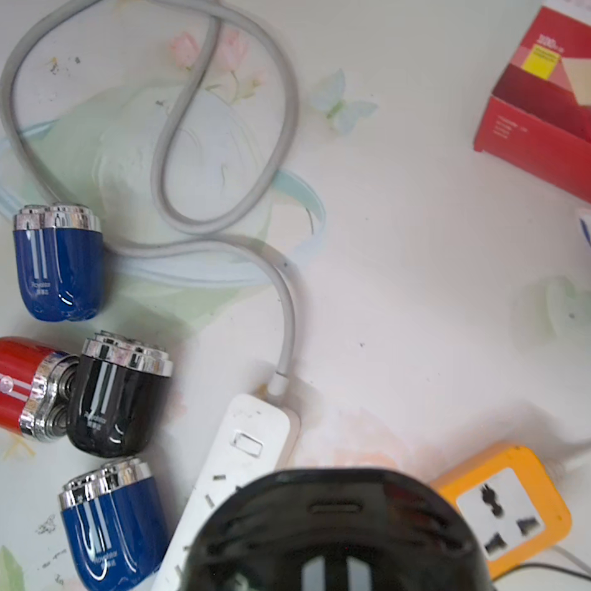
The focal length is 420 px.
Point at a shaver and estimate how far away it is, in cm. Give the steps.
Pixel: (56, 233)
Endpoints: (16, 264), (103, 261)
Span in the image = sqrt((103 - 16)**2 + (264 - 261)**2) = 87 px
True span ~ 5.3 cm
Depth = focal length * true span / span in the image = 420 * 5.3 / 87 = 25.6 cm
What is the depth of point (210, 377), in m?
0.28
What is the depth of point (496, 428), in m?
0.25
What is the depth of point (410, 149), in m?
0.28
